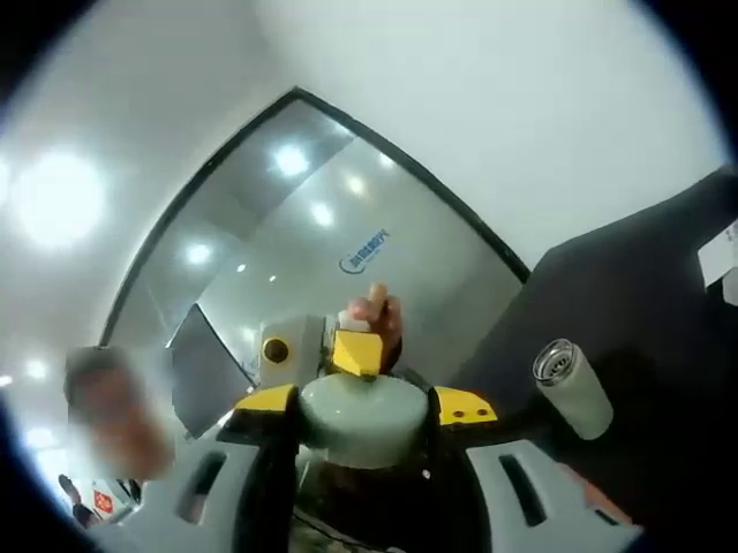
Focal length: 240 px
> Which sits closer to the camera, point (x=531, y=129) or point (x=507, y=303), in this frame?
point (x=531, y=129)
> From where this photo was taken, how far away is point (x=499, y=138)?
approx. 569 mm
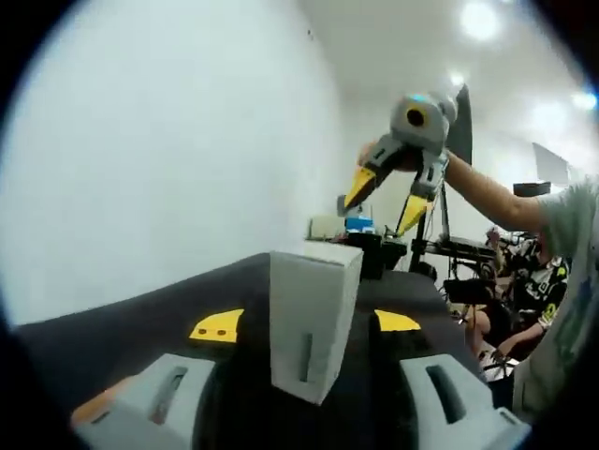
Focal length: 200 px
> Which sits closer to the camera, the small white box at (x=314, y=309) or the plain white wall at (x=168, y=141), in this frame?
the small white box
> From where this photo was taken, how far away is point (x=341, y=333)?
approx. 160 mm
